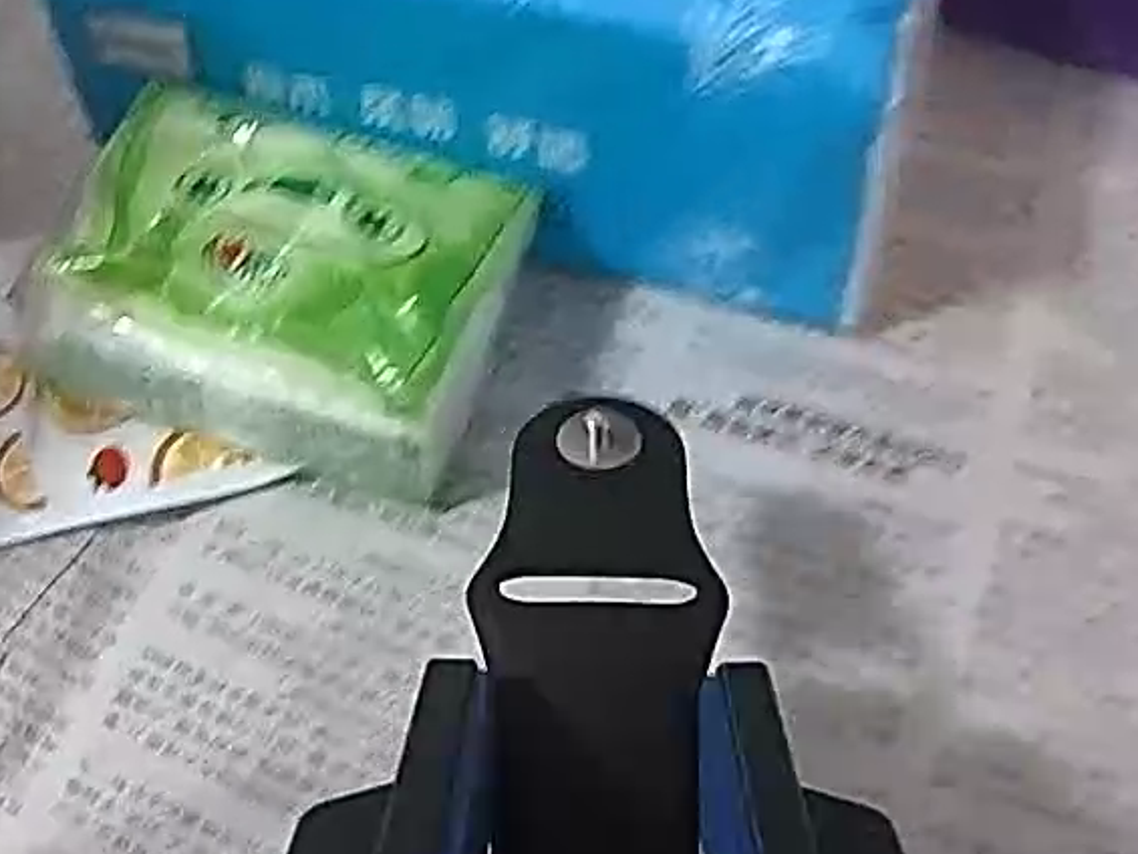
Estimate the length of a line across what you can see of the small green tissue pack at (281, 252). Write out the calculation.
Real size ≈ 5.3 cm
Edges: (226, 446), (316, 130)
Size in pixels = sqrt((316 - 226)^2 + (446 - 130)^2) = 329 px
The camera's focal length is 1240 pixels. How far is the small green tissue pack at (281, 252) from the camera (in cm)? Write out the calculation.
Distance from the camera = focal length * real size / size in pixels = 1240 * 5.3 / 329 = 20.0 cm
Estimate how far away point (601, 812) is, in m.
0.115
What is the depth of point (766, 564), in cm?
18.6
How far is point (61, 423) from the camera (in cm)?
20.4
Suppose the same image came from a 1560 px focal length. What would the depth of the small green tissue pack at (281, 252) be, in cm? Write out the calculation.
Distance from the camera = focal length * real size / size in pixels = 1560 * 5.3 / 329 = 25.1 cm
